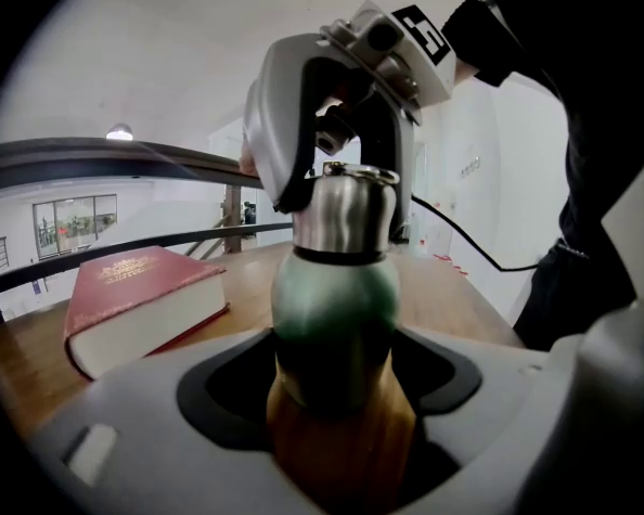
(1) From this vantage point, how far off is the point at (310, 233), in inches?
Solution: 3.0 inches
(2) What's the depth to the point at (369, 393), in inches?
Solution: 3.8 inches
(3) From this vantage point, how far off is the point at (241, 344), in inches?
Solution: 3.2 inches
(4) The point at (286, 390) — depth, in inches?
Solution: 3.8 inches
(5) depth from camera for the point at (384, 184)
In inches, please.
Solution: 2.7 inches
(6) Give me the range from the camera to the point at (279, 237). In inches, please.
Solution: 148.6 inches
